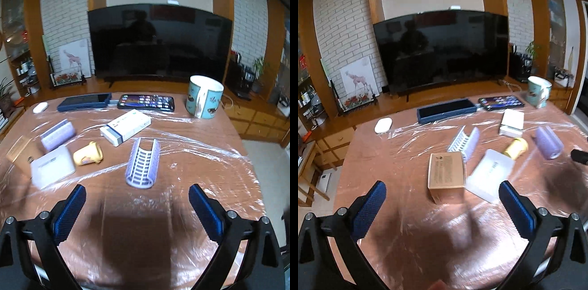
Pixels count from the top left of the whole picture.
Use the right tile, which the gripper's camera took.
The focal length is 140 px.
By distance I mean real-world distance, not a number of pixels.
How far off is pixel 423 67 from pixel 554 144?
1.160 m

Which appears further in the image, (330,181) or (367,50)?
(330,181)

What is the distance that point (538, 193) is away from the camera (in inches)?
7.18

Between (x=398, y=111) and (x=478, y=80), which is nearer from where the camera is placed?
(x=398, y=111)

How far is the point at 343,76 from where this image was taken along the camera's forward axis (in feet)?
3.709

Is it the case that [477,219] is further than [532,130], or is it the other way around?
[532,130]

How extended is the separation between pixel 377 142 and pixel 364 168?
78 mm

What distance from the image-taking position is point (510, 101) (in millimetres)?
374

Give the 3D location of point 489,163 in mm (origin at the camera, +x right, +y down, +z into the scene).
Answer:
(76, 30, 210)

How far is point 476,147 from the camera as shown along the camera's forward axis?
10.72 inches

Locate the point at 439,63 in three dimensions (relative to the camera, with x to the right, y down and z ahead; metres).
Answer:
(-0.029, -0.723, 1.067)

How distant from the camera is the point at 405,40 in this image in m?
0.848

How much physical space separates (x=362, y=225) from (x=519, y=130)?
314 millimetres

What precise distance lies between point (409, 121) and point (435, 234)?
288 millimetres

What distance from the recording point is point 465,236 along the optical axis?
157 millimetres

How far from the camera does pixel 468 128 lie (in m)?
0.316

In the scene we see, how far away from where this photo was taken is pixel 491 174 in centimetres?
19.8
